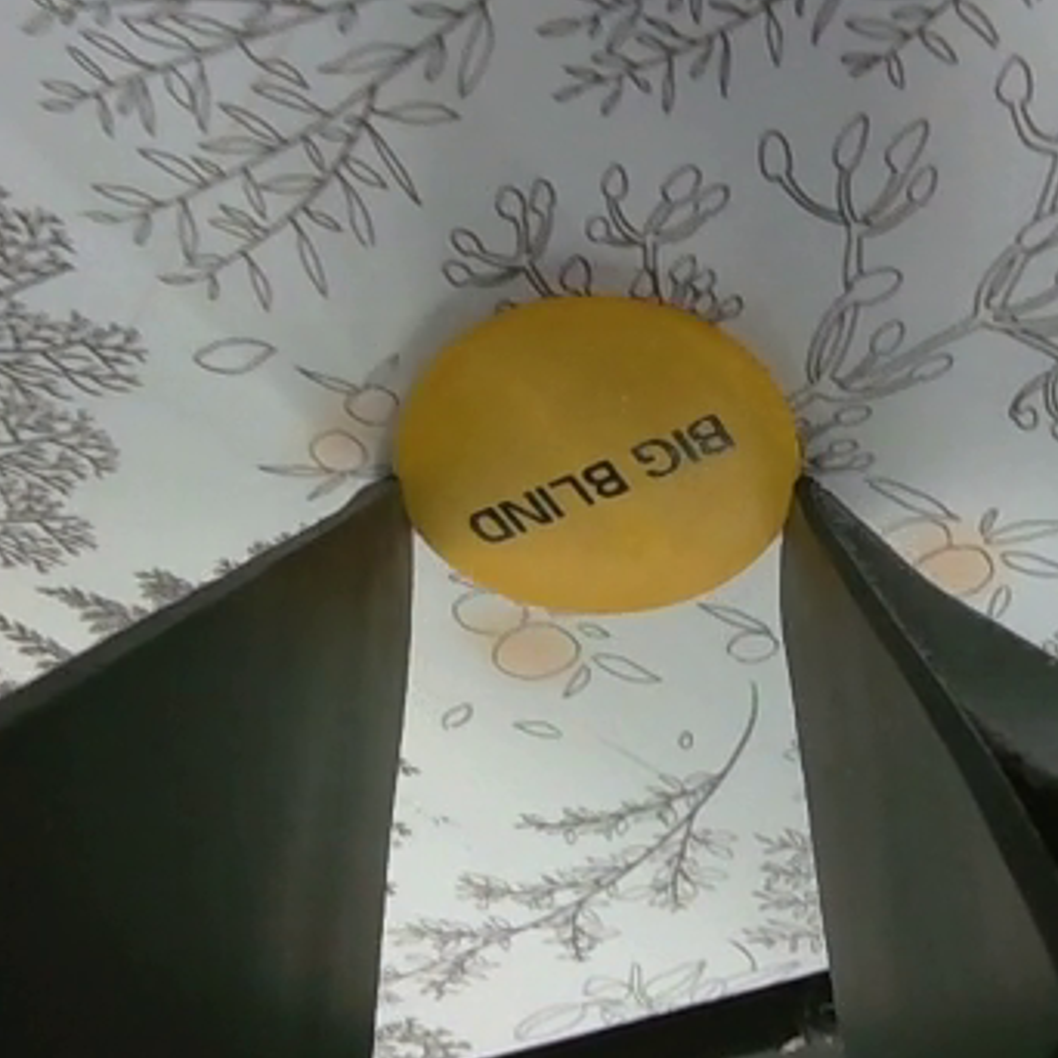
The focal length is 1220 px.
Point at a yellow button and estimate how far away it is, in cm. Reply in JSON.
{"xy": [598, 450], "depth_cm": 13.9}
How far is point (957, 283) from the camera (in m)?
0.131
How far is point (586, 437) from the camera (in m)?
0.139
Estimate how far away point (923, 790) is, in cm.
8.2
